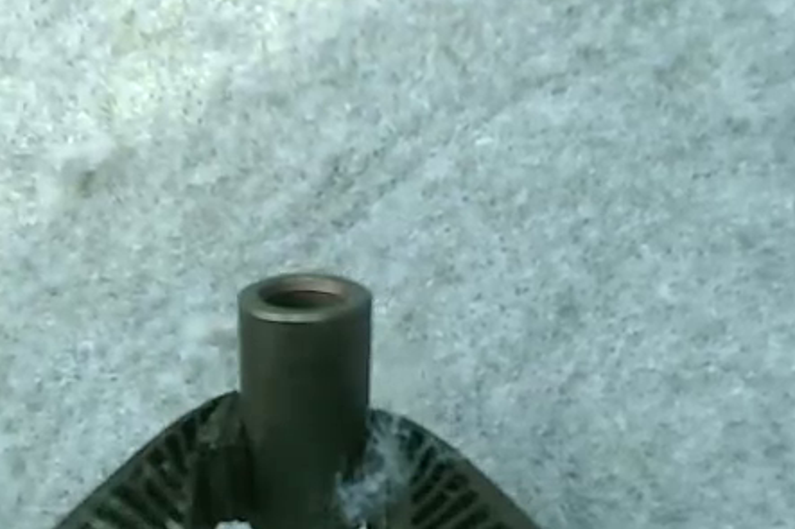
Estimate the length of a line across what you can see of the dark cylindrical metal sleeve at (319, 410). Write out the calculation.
Real size ≈ 1.7 cm
Opposite edges: (241, 410), (366, 410)
Apparent size = 366 - 241 = 125 px
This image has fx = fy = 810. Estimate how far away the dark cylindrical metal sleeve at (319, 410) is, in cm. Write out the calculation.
Distance = focal length * real size / apparent size = 810 * 1.7 / 125 = 11.0 cm
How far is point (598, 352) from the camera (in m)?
0.150
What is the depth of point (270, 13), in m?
0.170
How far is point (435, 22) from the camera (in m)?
0.163
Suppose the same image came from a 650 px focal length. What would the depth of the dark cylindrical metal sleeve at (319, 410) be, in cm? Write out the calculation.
Distance = focal length * real size / apparent size = 650 * 1.7 / 125 = 8.8 cm
